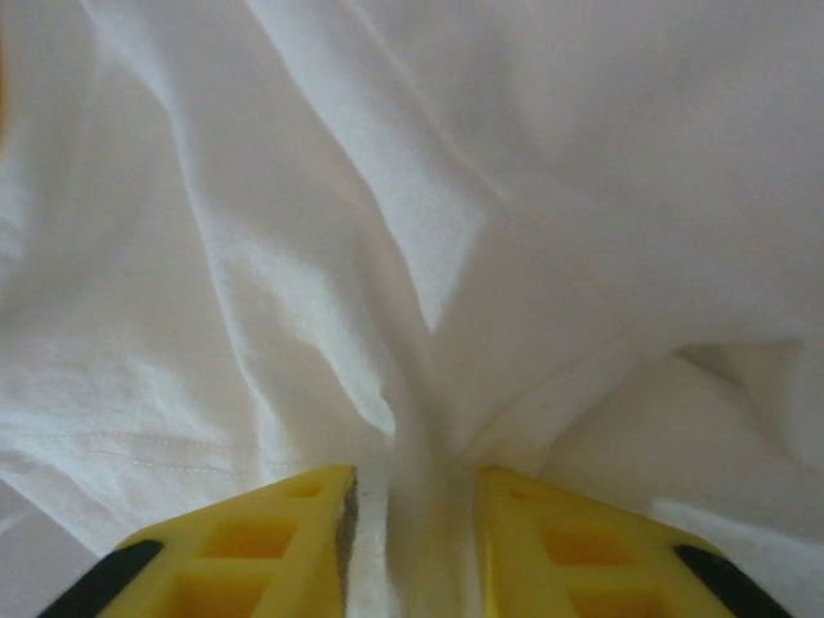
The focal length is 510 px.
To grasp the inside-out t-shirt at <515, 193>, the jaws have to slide right.
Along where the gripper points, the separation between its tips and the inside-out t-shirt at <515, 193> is two centimetres.
